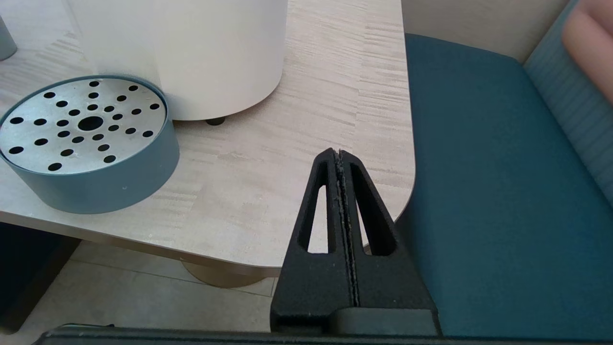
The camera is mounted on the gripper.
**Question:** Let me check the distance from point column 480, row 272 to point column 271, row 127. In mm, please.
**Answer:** 457 mm

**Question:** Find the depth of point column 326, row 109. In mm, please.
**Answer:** 371 mm

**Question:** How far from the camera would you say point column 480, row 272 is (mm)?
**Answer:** 536 mm

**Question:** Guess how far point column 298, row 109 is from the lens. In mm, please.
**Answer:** 364 mm

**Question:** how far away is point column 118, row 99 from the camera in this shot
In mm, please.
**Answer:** 270 mm

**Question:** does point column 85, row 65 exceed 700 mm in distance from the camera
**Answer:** No

